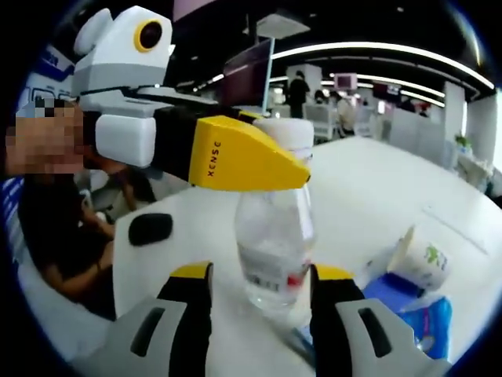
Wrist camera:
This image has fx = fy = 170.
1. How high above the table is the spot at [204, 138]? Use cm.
18 centimetres
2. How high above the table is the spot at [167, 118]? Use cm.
18 centimetres
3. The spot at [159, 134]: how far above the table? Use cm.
18 centimetres
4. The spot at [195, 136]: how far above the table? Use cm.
18 centimetres
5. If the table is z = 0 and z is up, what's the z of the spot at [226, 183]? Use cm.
16 centimetres
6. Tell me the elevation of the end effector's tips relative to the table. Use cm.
7 centimetres
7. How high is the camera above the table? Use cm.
19 centimetres
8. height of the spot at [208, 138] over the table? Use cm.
18 centimetres
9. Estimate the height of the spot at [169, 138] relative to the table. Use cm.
18 centimetres
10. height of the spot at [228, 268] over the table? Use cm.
0 centimetres
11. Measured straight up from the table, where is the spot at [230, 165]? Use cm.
16 centimetres
